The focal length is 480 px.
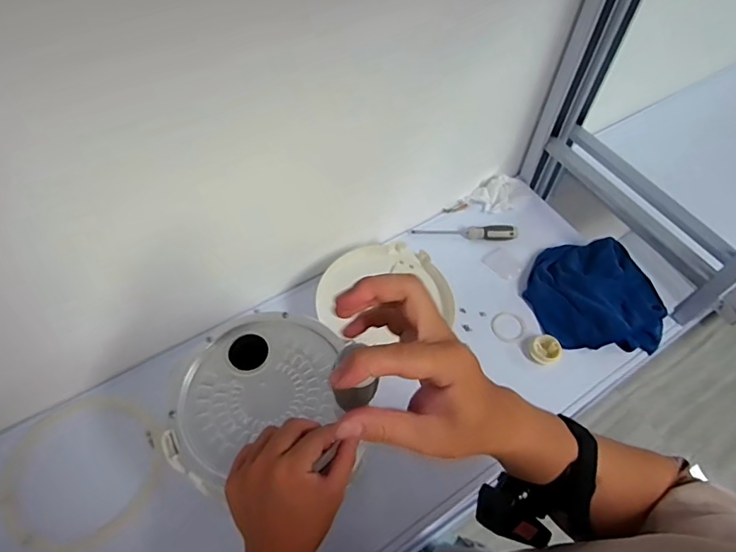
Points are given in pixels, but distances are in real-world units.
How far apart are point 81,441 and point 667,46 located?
0.98 meters

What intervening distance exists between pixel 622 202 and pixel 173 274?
74.7 cm

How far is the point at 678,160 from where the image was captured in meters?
0.79

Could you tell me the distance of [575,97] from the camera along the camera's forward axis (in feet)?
2.69

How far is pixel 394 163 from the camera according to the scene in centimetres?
82.3

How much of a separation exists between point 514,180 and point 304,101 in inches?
16.50

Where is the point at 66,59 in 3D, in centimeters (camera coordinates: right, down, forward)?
(-39.9, -28.8, 66.2)

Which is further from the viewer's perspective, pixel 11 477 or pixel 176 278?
pixel 176 278

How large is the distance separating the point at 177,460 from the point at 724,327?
204.2 centimetres

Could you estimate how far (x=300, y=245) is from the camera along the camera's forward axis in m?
0.84

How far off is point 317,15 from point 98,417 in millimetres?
648

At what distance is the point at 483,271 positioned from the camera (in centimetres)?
83.2

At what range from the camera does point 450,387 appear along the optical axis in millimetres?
295

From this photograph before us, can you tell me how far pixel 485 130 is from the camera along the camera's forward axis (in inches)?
33.03

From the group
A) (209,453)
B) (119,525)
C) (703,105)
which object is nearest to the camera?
(209,453)

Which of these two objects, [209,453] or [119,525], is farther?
[119,525]

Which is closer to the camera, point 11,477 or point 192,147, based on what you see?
point 11,477

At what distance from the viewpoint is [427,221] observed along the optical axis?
896 mm

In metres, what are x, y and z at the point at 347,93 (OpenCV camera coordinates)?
(-0.032, -0.297, 0.785)

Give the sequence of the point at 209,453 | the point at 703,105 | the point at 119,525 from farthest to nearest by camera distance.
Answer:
the point at 703,105, the point at 119,525, the point at 209,453

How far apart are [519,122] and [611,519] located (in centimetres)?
67.3

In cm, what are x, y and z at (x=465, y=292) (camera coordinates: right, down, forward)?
(16.3, 2.8, 79.5)

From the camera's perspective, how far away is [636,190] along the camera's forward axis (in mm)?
811
